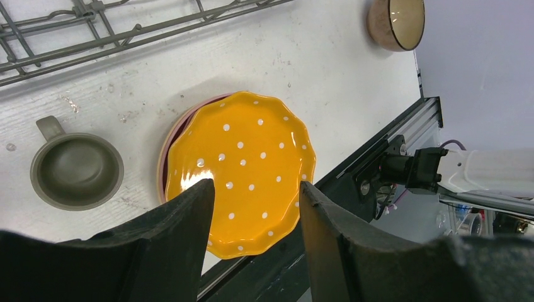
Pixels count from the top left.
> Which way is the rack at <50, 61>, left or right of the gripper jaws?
left
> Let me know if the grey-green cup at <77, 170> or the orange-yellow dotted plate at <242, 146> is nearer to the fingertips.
orange-yellow dotted plate
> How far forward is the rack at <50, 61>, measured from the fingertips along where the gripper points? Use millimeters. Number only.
143
